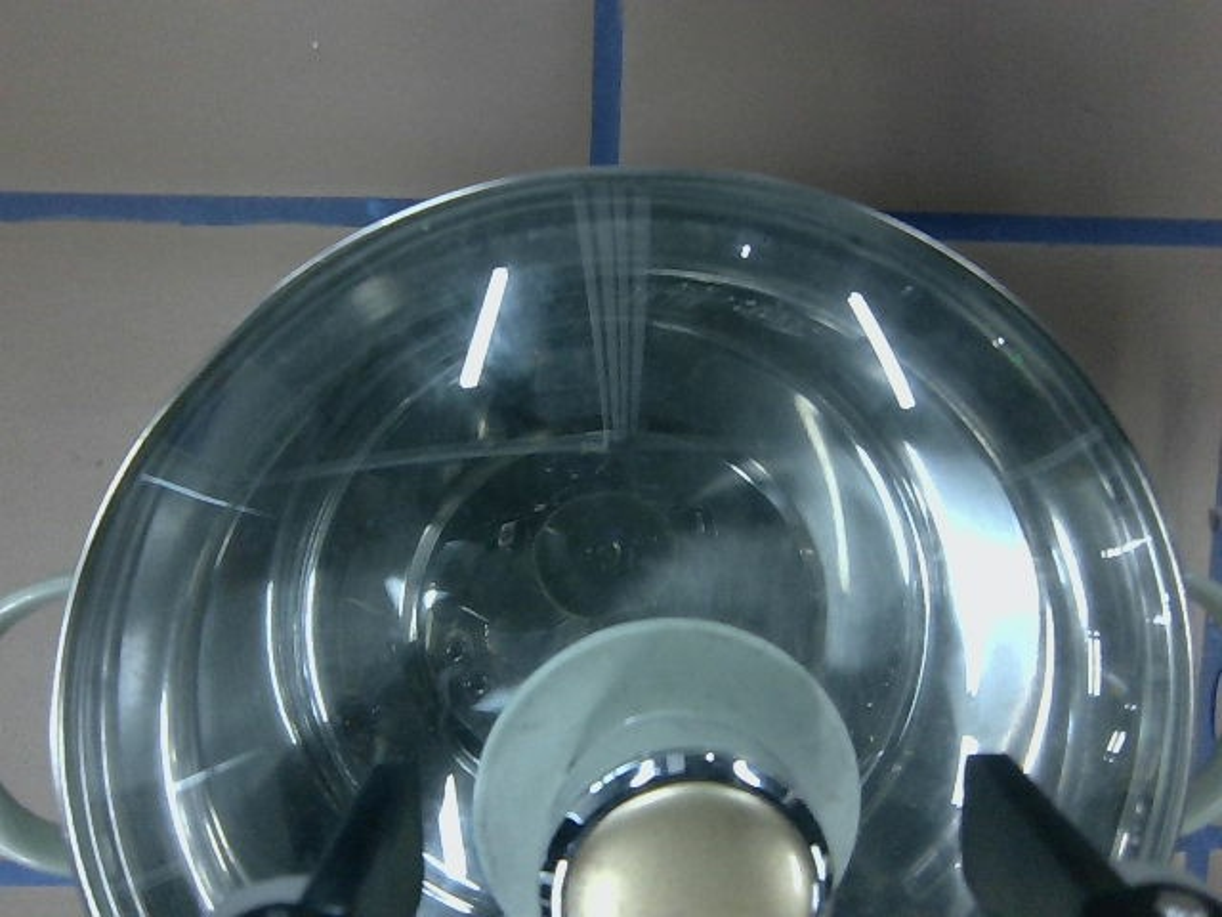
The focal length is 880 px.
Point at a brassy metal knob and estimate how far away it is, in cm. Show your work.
Location: (686, 870)
Edges: (575, 849), (810, 849)
Apparent span = 810 - 575 = 235 px
Actual span ~ 3.6 cm
Distance from the camera = focal length * actual span / apparent span = 880 * 3.6 / 235 = 13.5 cm
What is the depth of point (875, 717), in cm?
27.0
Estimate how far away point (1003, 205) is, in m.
0.315
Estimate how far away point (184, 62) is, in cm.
29.2
